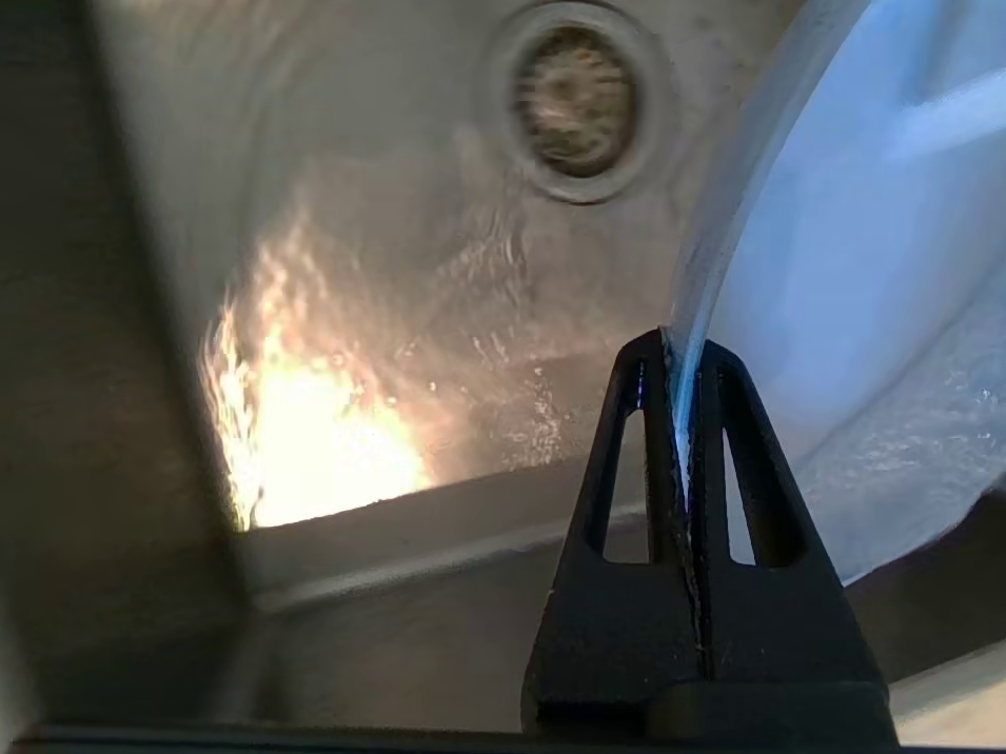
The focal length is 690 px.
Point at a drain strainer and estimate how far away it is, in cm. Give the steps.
Pixel: (582, 93)
Opposite edges: (488, 102), (669, 102)
Size in the image = 669 − 488 = 181 px
Actual size ≈ 11.7 cm
Depth = focal length × actual size / size in the image = 690 × 11.7 / 181 = 44.6 cm
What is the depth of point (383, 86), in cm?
38.0
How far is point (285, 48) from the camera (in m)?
0.36
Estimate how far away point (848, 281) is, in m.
0.17
